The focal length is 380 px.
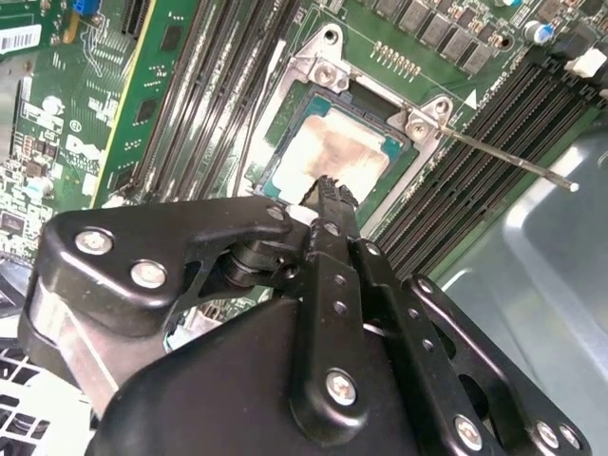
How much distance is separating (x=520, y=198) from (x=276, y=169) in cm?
12.0

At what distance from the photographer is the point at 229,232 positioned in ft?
0.313

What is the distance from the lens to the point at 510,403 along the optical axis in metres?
0.088

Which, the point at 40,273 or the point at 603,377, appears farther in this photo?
the point at 603,377

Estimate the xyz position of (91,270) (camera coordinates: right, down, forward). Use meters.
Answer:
(-0.035, 0.007, 0.062)

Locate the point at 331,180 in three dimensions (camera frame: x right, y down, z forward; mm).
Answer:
(13, -20, 166)

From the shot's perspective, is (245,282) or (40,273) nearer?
(40,273)

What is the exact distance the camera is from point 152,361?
6.4cm

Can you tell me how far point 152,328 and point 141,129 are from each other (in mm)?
111

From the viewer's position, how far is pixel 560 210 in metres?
0.167

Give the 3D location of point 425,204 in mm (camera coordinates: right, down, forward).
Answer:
(61, -11, 188)

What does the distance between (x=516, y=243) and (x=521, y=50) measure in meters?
0.085

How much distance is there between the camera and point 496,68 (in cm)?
15.3

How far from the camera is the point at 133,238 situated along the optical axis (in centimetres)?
7.4

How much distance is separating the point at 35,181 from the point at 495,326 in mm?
230

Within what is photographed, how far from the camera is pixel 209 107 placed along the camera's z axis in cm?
16.2

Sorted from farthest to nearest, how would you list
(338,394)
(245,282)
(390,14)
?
(390,14) → (245,282) → (338,394)

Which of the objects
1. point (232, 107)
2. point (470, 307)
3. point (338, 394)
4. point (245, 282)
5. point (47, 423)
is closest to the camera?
point (338, 394)

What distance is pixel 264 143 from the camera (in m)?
0.171

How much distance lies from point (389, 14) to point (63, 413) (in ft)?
0.913

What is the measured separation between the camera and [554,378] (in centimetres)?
13.6

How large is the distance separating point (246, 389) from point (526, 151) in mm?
169

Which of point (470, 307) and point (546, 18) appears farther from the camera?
point (470, 307)
